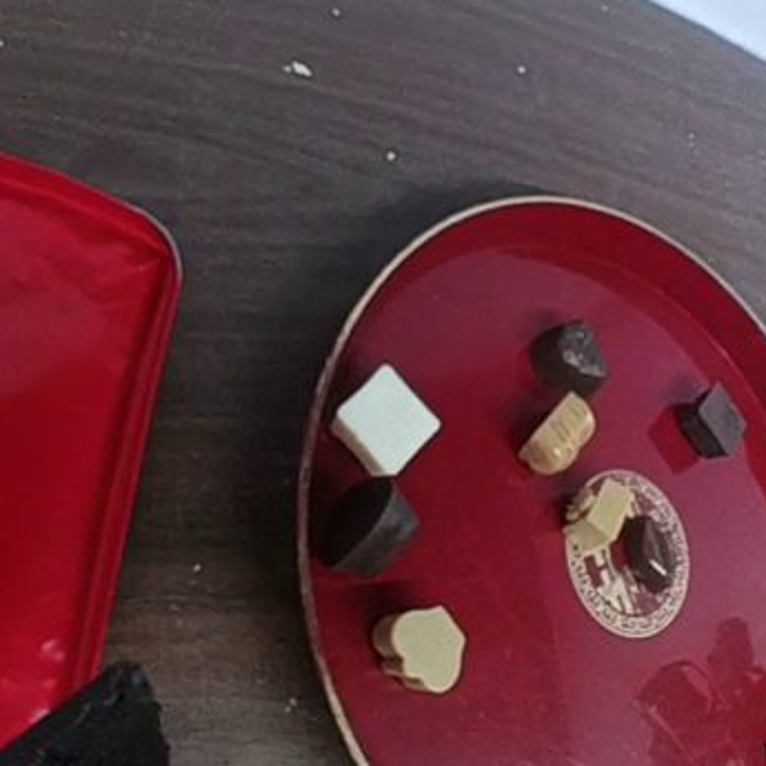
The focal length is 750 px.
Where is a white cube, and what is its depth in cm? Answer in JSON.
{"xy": [385, 420], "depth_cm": 23.5}
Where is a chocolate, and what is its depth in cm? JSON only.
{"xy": [376, 525], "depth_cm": 20.4}
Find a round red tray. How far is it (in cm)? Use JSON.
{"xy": [607, 707], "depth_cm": 25.6}
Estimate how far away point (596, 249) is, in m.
0.345
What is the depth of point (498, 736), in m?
0.228
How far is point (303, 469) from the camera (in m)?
0.204
